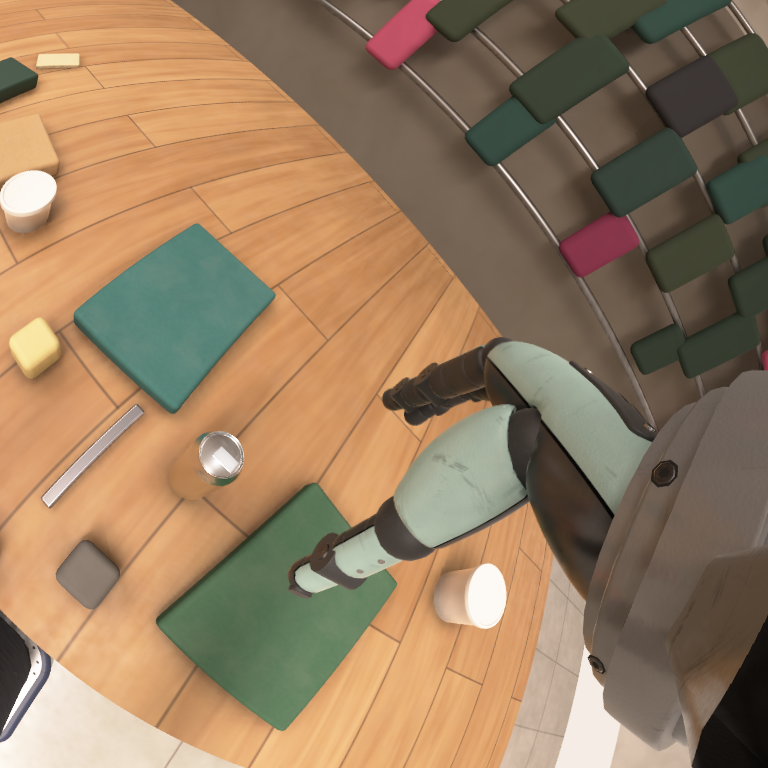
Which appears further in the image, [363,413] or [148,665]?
[363,413]

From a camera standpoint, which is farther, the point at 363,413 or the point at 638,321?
the point at 638,321

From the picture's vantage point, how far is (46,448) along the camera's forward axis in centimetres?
30.4

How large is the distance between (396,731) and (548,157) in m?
2.078

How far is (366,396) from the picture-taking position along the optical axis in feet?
2.293

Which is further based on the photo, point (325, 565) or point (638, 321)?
point (638, 321)

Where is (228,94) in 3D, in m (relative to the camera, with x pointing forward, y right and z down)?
(0.777, -0.448, -0.835)

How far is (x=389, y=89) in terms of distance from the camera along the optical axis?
148.1 cm

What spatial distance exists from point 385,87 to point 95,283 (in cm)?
178.9

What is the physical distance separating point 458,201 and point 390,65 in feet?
2.567

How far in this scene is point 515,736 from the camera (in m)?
1.571

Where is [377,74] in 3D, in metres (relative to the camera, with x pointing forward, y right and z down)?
(1.444, -0.033, -1.586)

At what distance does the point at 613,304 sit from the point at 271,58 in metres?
2.410

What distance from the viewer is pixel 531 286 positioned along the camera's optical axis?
1857 mm

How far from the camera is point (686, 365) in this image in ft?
4.713

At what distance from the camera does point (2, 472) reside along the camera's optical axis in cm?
25.3

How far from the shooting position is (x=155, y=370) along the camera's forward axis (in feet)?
1.362

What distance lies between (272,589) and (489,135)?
166.5cm

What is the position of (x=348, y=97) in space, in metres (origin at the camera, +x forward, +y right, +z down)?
(1.571, -0.190, -1.531)

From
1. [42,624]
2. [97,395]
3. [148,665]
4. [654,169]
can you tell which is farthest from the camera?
[654,169]

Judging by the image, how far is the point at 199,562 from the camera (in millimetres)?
387

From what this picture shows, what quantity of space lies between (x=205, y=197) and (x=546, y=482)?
76.5 cm

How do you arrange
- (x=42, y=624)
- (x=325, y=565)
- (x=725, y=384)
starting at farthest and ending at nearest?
(x=725, y=384) > (x=42, y=624) > (x=325, y=565)
